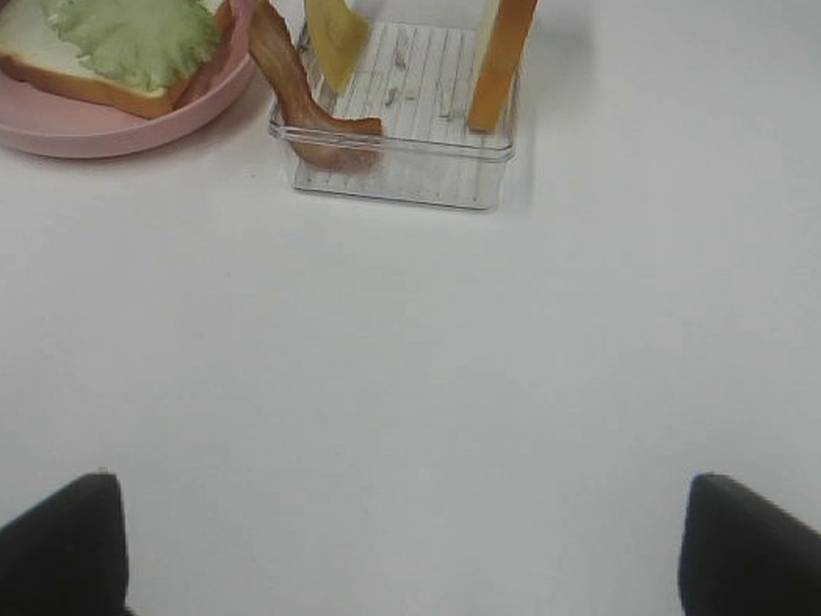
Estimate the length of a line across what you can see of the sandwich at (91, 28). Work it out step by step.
Real size ≈ 13.4 cm
Opposite edges: (5, 6), (210, 59)
Size in the image = √((210 - 5)² + (59 - 6)²) = 212 px
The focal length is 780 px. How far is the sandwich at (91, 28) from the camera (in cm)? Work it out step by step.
Depth = focal length · real size / size in the image = 780 · 13.4 / 212 = 49.3 cm
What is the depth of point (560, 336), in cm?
39.2
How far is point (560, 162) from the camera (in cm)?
46.6
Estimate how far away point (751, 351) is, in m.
0.39
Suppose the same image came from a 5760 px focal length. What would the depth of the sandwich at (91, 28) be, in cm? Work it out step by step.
Depth = focal length · real size / size in the image = 5760 · 13.4 / 212 = 364.1 cm
